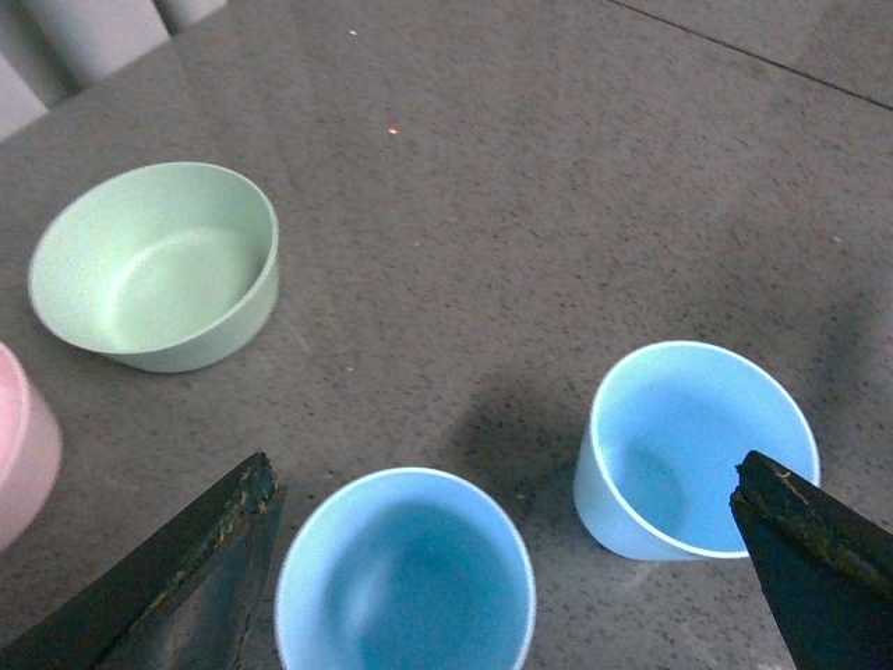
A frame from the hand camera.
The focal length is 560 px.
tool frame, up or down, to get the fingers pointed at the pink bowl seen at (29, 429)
down
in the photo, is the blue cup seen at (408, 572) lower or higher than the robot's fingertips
lower
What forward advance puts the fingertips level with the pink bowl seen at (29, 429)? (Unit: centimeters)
10.1cm
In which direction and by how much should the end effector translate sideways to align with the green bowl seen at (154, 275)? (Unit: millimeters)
172mm left
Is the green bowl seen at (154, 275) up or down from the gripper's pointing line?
down
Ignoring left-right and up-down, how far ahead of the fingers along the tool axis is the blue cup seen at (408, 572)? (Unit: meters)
0.079m
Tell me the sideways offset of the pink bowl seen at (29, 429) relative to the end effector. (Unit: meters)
0.179m left
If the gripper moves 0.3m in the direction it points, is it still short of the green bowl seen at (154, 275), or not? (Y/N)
N
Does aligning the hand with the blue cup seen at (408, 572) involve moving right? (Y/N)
N
